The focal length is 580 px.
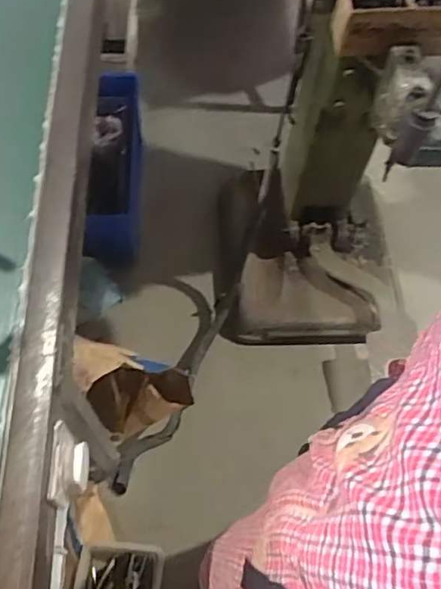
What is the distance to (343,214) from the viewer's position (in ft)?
5.126

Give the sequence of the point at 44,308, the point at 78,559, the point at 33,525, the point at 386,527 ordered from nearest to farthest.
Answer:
the point at 386,527 < the point at 33,525 < the point at 44,308 < the point at 78,559

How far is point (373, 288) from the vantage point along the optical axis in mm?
1525

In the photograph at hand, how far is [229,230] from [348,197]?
324 millimetres

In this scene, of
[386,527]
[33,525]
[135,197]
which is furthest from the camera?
[135,197]

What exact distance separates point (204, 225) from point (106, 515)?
88.8cm

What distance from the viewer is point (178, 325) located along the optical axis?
1683 millimetres

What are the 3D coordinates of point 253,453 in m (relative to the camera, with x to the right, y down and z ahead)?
(0.079, 0.380, 1.393)

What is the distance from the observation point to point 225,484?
1.353 m

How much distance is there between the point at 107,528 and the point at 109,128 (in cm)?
102.1

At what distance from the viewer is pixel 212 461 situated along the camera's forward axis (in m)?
1.371

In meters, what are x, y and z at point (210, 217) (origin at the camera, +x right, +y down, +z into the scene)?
(-0.031, -0.240, 1.795)

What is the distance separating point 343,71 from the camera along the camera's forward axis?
1075mm

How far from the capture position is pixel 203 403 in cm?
142.2

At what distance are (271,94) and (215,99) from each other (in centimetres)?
19.6

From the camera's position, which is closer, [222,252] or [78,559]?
[78,559]

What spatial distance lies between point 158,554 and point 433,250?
4.136ft

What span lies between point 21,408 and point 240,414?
844 mm

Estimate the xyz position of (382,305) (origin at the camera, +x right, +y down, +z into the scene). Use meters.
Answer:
(0.418, 0.028, 1.504)

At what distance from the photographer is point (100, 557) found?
1282 millimetres

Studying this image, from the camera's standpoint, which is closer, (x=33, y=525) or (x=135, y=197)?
(x=33, y=525)

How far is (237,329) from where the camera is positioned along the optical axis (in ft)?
5.020

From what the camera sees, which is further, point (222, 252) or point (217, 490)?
point (222, 252)
